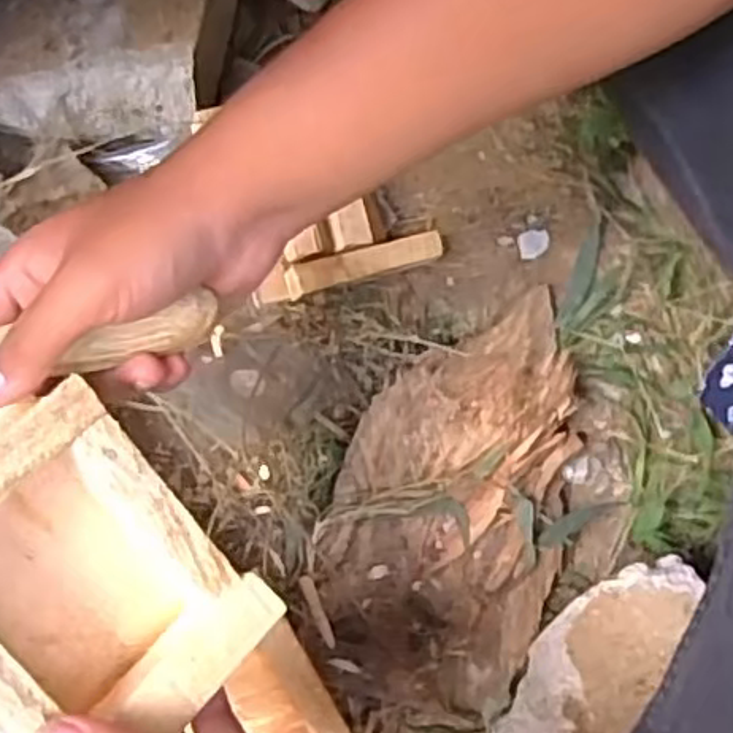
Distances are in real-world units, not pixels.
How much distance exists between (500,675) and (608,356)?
0.677ft

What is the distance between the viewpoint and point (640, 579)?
19.85 inches

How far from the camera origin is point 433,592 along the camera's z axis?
21.53 inches

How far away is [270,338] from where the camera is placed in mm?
575

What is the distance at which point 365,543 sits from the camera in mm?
538

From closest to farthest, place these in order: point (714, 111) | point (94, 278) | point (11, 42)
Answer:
1. point (94, 278)
2. point (714, 111)
3. point (11, 42)

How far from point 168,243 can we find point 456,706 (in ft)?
1.111

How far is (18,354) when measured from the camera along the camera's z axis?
1.100ft

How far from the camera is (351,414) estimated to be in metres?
0.581

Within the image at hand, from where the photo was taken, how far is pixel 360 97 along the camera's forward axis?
1.101 ft

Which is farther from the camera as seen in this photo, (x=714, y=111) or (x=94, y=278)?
(x=714, y=111)

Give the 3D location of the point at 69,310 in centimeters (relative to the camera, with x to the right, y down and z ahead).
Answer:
(-10.9, -2.0, 32.8)

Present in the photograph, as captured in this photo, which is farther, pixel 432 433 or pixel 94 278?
pixel 432 433

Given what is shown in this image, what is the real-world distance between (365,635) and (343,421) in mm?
130

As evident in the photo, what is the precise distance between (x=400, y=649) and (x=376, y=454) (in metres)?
0.112

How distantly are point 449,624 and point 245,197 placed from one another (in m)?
0.306

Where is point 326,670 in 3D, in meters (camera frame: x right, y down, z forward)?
(-0.025, 0.175, 0.530)

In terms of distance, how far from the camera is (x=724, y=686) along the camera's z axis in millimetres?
367

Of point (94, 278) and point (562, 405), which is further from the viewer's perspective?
point (562, 405)

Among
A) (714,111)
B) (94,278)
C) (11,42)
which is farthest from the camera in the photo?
(11,42)

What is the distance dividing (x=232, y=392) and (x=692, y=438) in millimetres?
281

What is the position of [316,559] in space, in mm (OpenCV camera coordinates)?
(-30, 112, 531)

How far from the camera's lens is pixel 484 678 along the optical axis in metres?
0.546
